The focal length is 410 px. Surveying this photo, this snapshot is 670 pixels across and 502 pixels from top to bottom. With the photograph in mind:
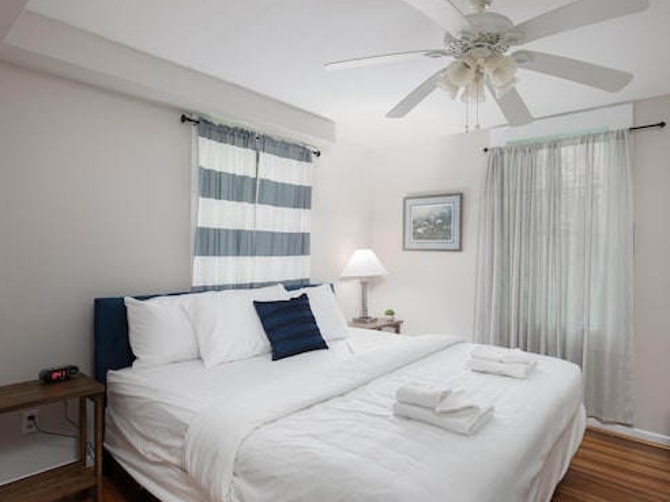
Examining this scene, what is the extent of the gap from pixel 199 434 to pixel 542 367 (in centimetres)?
187

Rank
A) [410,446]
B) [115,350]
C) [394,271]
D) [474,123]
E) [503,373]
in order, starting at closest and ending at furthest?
[410,446] < [503,373] < [115,350] < [474,123] < [394,271]

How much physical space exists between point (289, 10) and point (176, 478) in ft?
7.31

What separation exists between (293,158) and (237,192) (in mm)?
682

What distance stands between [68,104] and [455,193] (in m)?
3.11

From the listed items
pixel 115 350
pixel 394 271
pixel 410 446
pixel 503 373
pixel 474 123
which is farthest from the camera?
pixel 394 271

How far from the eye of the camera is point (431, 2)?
1.41 metres

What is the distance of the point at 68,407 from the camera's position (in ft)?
8.37

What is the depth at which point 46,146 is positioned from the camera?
249 centimetres

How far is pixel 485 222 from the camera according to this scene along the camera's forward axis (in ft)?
12.2

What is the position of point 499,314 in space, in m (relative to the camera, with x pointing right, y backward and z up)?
(1.47, -3.58, -0.57)

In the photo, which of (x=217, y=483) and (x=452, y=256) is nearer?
(x=217, y=483)

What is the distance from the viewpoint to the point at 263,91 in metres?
3.14

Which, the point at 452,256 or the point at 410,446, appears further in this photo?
the point at 452,256

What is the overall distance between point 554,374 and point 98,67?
307 cm

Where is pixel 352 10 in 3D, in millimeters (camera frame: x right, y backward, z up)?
(88, -2001, 1170)

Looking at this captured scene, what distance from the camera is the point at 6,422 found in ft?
7.77

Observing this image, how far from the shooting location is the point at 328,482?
126cm

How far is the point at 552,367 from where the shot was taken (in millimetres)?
2326

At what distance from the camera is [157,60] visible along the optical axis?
8.70 ft

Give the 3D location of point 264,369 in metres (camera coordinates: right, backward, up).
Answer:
(-0.39, -2.41, -0.68)

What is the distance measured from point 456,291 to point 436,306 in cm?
28

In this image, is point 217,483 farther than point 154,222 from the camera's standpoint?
No
